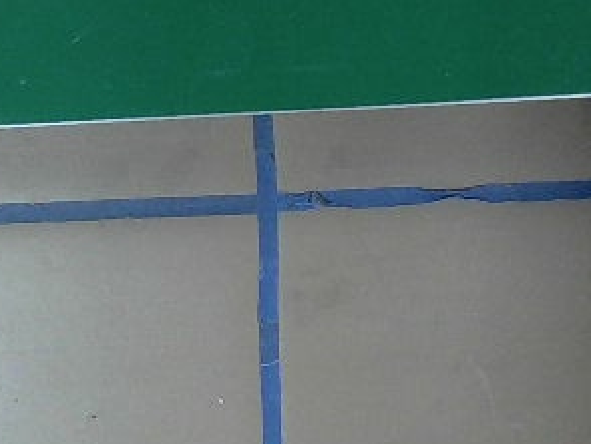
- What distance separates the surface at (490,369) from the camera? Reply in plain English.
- The surface at (490,369) appears at a camera distance of 492 mm.
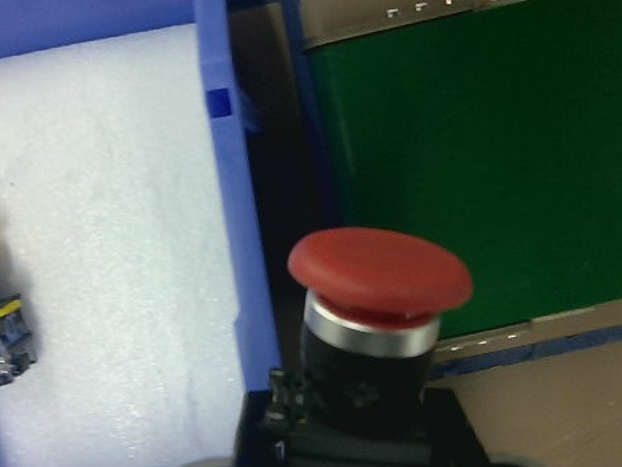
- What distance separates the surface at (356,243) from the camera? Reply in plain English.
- The surface at (356,243) appears at a camera distance of 149 mm.
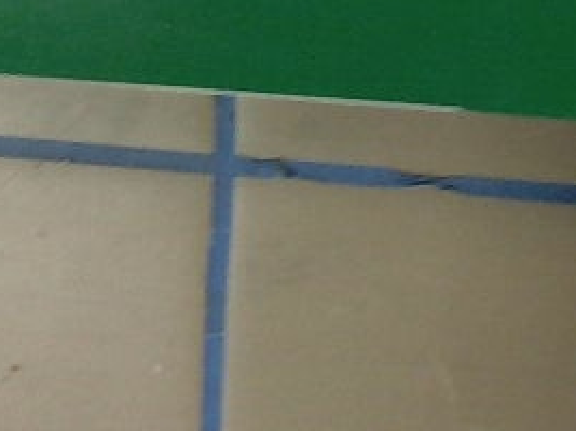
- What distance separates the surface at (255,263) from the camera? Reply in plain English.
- The surface at (255,263) appears at a camera distance of 479 mm.
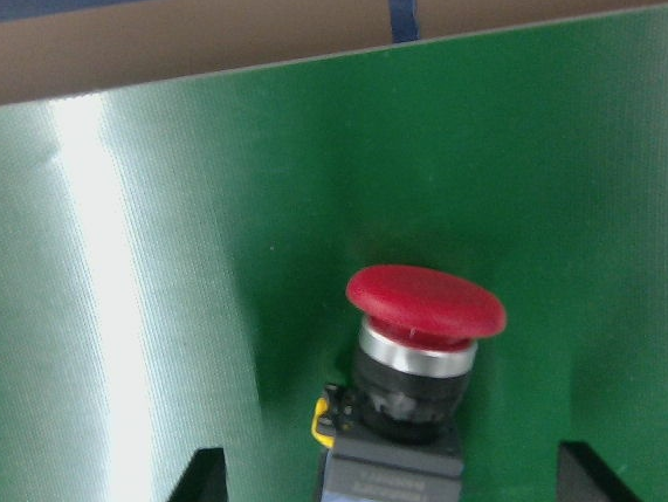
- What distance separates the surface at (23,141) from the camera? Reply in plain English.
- The surface at (23,141) appears at a camera distance of 147 mm.
